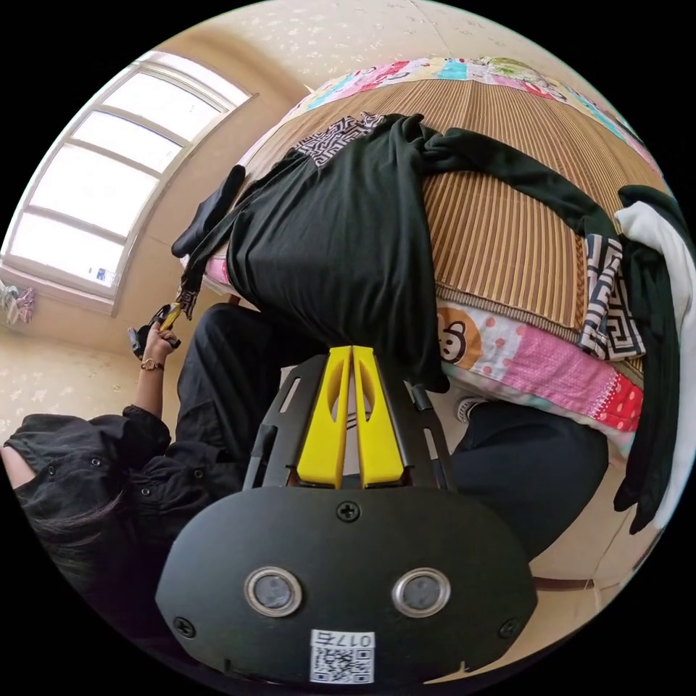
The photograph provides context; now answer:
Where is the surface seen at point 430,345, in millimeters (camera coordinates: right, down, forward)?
(88, -12, 209)

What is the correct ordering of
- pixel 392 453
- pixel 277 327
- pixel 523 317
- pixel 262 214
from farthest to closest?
pixel 277 327 > pixel 262 214 > pixel 523 317 > pixel 392 453

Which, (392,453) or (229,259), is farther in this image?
(229,259)

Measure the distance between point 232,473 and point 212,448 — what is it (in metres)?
0.07

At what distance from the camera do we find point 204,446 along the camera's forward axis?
30.4 cm

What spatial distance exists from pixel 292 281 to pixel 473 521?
0.32 meters

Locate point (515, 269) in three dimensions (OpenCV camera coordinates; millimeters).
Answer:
(164, -86, 150)

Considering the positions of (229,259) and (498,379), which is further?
(229,259)

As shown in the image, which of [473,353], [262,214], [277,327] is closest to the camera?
[473,353]

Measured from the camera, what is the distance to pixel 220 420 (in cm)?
34.4

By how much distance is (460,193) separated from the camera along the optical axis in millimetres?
182

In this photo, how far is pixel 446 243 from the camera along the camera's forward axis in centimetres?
18.6

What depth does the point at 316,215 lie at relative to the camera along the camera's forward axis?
0.878ft

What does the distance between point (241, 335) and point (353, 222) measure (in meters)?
0.33

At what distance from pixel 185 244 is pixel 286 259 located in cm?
58.4

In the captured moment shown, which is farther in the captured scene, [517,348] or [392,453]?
[517,348]

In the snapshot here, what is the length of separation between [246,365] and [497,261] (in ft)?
1.48

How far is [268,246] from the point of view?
0.32 m

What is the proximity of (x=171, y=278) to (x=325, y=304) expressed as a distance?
1474mm

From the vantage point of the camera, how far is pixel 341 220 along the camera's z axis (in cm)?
24.0

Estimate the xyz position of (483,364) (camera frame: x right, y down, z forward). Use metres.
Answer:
(0.141, 0.008, 0.185)

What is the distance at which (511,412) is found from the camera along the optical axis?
224 millimetres

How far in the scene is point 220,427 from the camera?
337 millimetres
